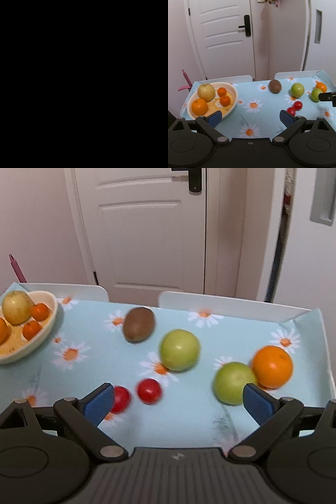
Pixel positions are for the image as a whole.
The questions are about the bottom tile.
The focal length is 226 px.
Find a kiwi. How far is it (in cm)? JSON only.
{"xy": [139, 328], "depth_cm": 34.1}
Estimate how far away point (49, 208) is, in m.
0.952
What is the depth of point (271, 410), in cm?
10.0
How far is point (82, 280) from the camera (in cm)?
144.5
